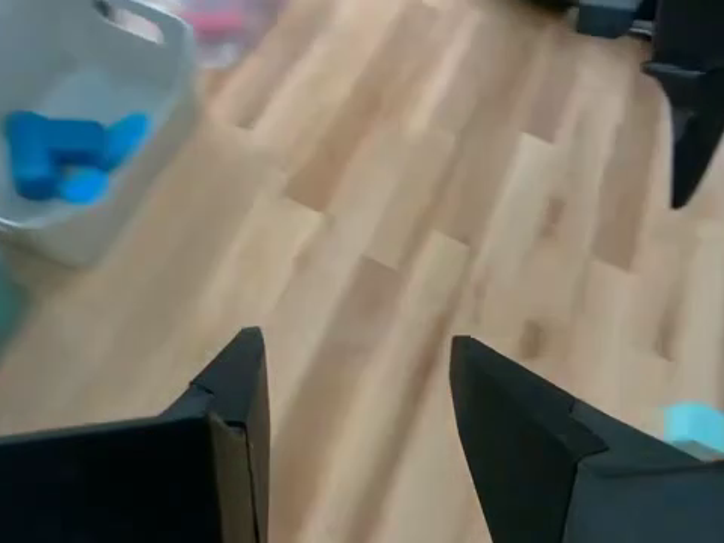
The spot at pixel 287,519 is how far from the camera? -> 31.4 cm.
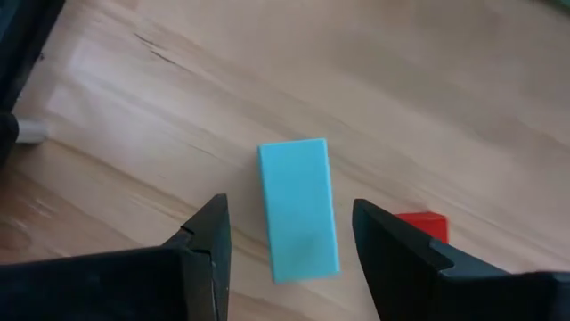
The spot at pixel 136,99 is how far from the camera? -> 15.1 cm.
